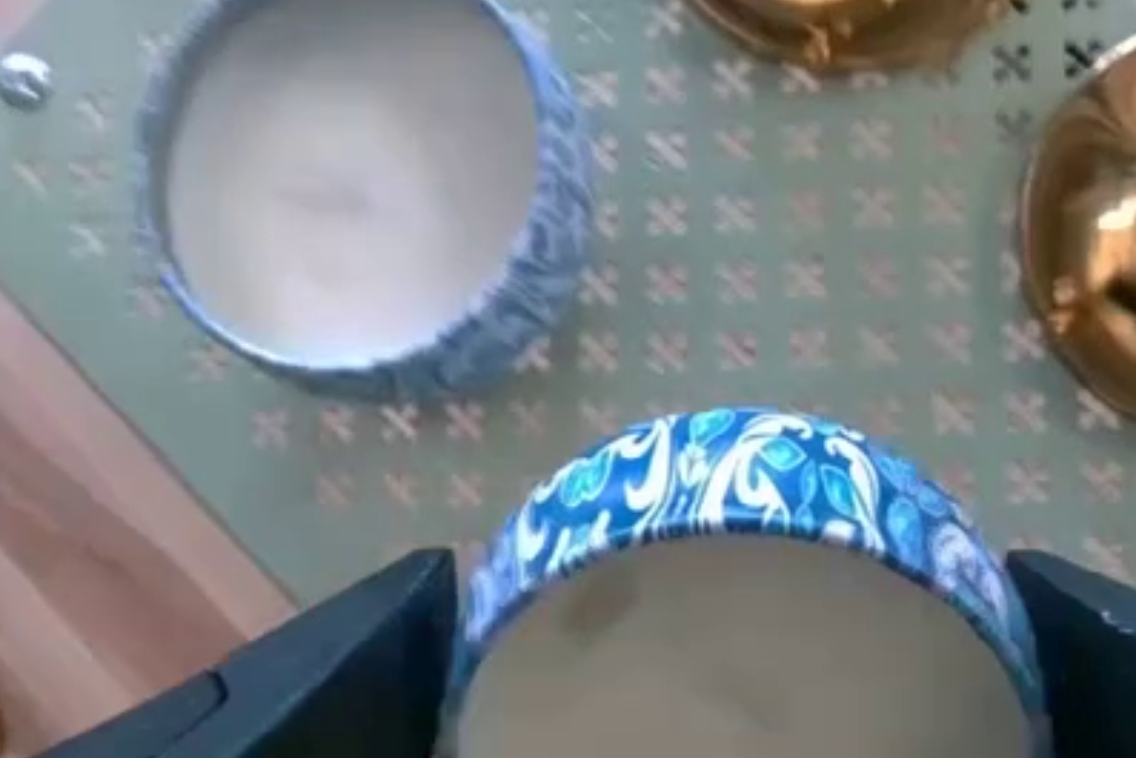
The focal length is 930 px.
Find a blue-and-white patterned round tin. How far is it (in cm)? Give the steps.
Position in the image: (725, 636)
Endpoints: (450, 673), (1040, 673)
Size in pixels = 1040 - 450 = 590 px
Physical size ≈ 5.7 cm
Distance = focal length × physical size / size in pixels = 930 × 5.7 / 590 = 9.0 cm
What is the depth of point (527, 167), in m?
0.125
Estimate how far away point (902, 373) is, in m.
0.148
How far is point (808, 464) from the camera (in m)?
0.087
